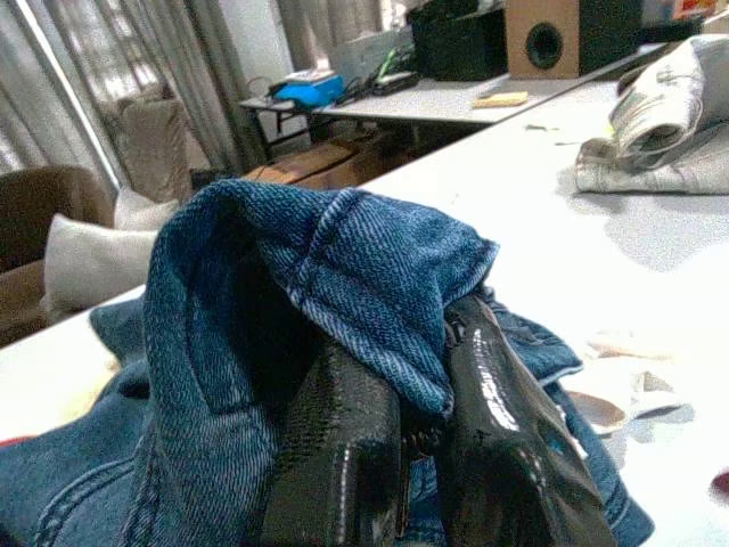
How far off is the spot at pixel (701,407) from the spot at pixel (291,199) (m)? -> About 0.367 meters.
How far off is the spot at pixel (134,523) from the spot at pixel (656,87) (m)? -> About 0.607 meters.
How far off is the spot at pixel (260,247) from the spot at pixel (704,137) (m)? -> About 0.708 meters.
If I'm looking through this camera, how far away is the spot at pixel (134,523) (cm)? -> About 8.0 centimeters.
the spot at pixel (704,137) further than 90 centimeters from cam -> No.
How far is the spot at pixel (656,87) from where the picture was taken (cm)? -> About 50.1 centimeters.
